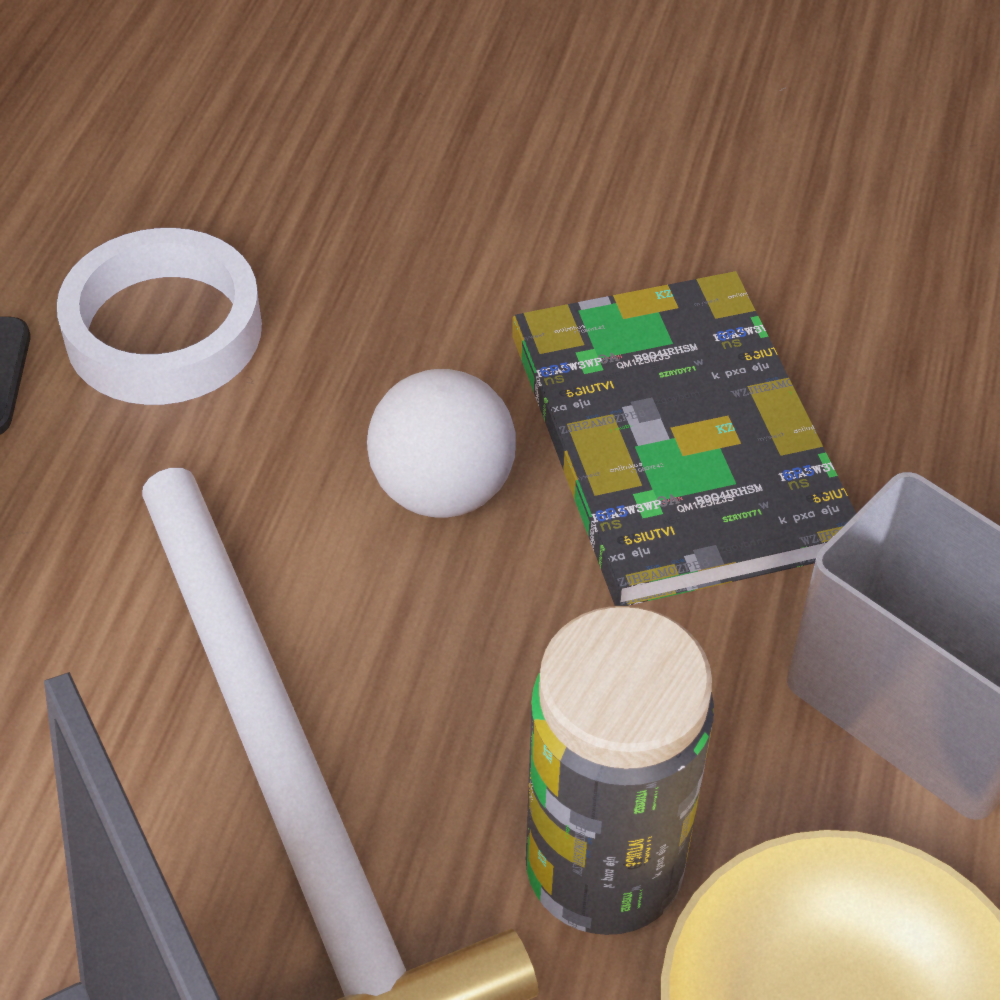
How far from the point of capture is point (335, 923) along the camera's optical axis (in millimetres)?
691

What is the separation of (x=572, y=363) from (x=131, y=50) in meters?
0.355

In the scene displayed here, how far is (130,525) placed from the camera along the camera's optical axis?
83.6 cm

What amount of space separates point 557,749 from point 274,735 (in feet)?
0.537

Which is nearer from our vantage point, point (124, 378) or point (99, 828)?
point (99, 828)

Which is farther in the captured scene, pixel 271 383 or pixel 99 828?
pixel 271 383

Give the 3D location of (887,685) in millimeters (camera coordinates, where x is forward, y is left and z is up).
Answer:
(728, -155, -74)

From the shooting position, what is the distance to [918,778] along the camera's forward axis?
754 millimetres

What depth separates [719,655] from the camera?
0.794 meters

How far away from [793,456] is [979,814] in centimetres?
18.9

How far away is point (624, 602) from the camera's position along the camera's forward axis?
0.810 meters

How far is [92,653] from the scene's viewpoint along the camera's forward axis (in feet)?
2.602

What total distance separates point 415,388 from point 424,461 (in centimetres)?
3.4

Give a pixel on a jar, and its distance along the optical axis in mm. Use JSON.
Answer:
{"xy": [616, 767], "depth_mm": 613}

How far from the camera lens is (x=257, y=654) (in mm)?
765

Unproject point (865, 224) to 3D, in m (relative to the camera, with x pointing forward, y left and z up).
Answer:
(0.961, -0.193, 0.146)

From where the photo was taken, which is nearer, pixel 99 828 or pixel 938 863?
pixel 99 828

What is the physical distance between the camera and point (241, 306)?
888 millimetres
